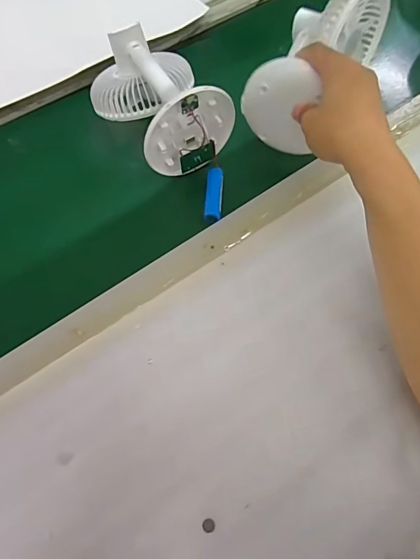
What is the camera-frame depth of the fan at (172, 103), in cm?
46.7
